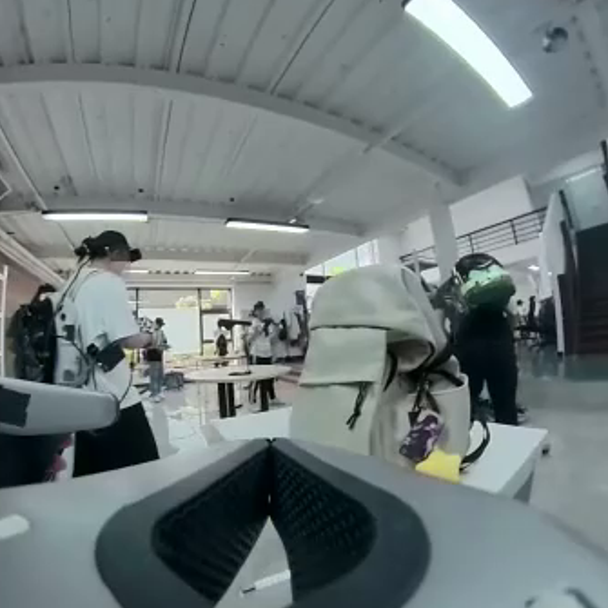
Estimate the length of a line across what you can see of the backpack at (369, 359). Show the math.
True span ≈ 30.8 cm
Endpoints: (308, 347), (465, 379)
Span in the image = √((465 - 308)² + (379 - 347)²) = 160 px
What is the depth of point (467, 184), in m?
2.858
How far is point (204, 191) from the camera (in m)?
3.170
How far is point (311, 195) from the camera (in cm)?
341.9
